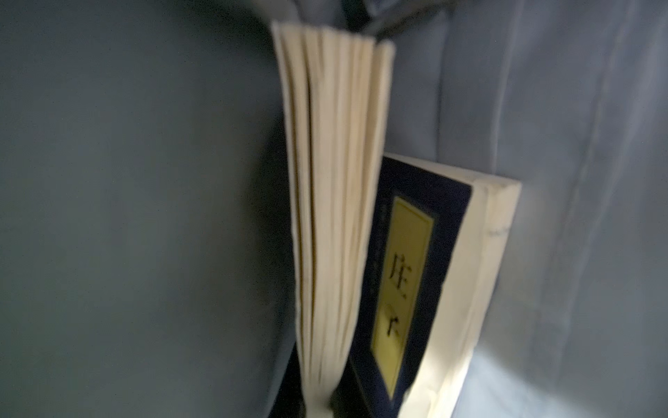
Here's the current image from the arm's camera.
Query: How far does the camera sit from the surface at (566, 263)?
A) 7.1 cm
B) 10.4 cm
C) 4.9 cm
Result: A)
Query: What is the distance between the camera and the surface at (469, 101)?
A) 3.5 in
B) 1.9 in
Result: A)
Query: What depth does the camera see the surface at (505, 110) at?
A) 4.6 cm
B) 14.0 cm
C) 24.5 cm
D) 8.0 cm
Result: D)
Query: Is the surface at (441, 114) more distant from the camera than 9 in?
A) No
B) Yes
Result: A)
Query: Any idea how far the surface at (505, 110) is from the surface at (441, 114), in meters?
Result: 0.024 m
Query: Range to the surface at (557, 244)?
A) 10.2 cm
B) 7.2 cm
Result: B)
